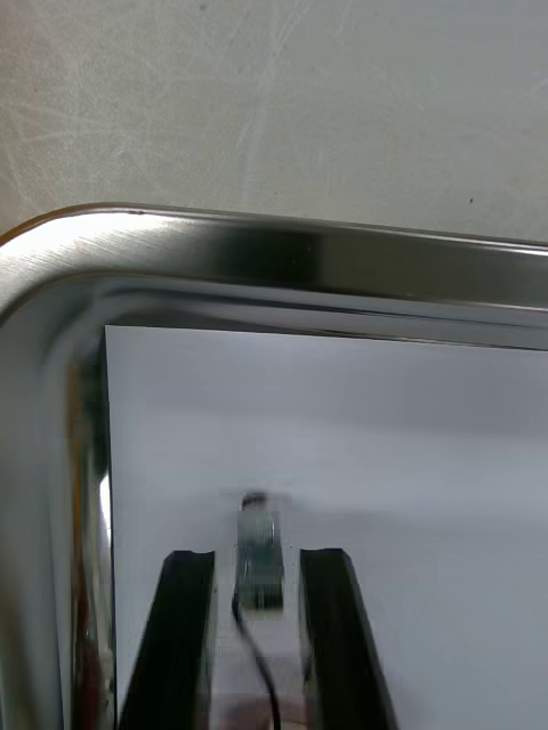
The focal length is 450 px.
Tell me which of the point at (514, 269) and the point at (299, 108) is more distant from the lens.
=> The point at (299, 108)
Order the point at (370, 153) and the point at (159, 528) by distance to the camera: which is closest?
=> The point at (370, 153)
How far off is the point at (57, 41) from whoever took this picture? Roughly is fine.
=> 4 in
How far is the point at (167, 319) from me, looking through this camera? Roughly is fine.
=> 4 in
Now find how far the point at (167, 319) is from the point at (159, 528). Roughly is fine.
=> 2 in
What distance is the point at (490, 346) from the camera at? Roughly is fine.
=> 4 in
If you measured straight from the point at (514, 269) to the point at (299, 108) with a ruler, what would you get? Roughly is fine.
=> 2 in
